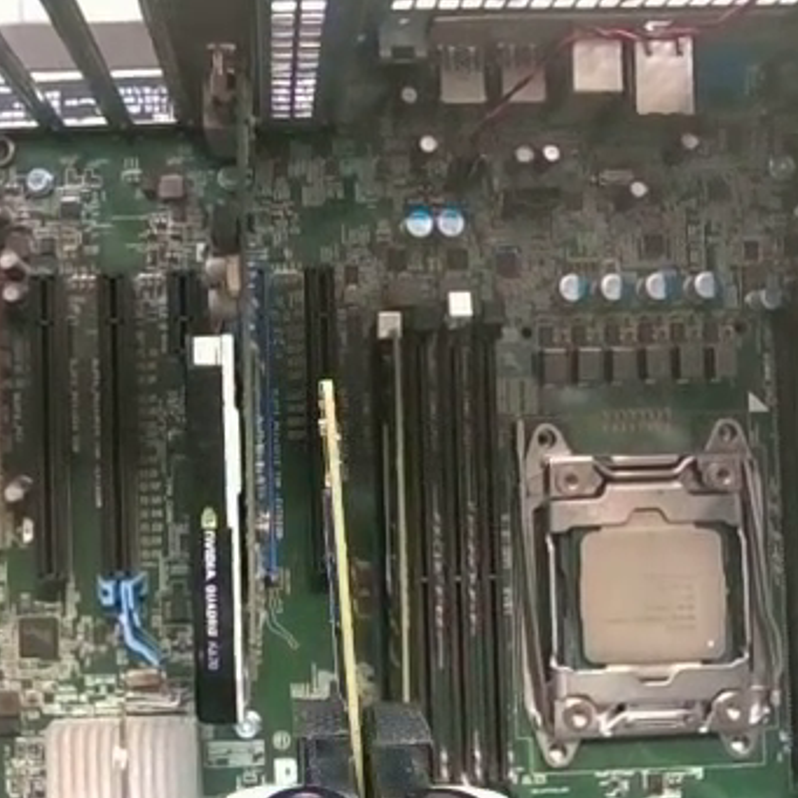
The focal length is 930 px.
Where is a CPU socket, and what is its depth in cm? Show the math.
Pixel: (642, 590)
Endpoints: (638, 455), (655, 735)
Apparent size = sqrt((655 - 638)**2 + (735 - 455)**2) = 281 px
Actual size ~ 8.4 cm
Distance = focal length * actual size / apparent size = 930 * 8.4 / 281 = 27.8 cm
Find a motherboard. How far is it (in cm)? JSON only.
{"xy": [548, 298], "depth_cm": 28.3}
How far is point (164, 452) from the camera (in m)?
0.277
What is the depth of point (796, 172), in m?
0.287
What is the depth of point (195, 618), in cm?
21.0
